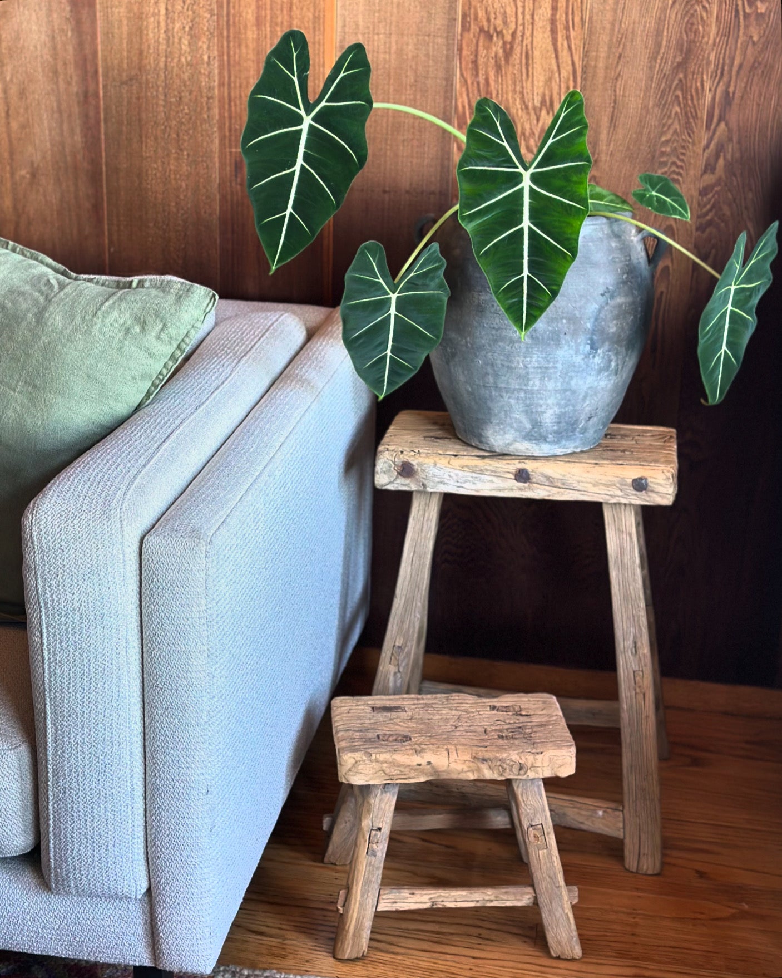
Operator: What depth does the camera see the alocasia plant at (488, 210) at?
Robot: 1.726 metres
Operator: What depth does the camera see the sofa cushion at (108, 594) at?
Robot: 1.614 metres
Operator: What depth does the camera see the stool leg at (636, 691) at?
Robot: 2.031 metres
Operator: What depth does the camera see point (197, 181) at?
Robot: 2.341 metres
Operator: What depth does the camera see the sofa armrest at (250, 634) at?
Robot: 1.733 metres
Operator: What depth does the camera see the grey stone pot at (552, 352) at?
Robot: 1.926 metres
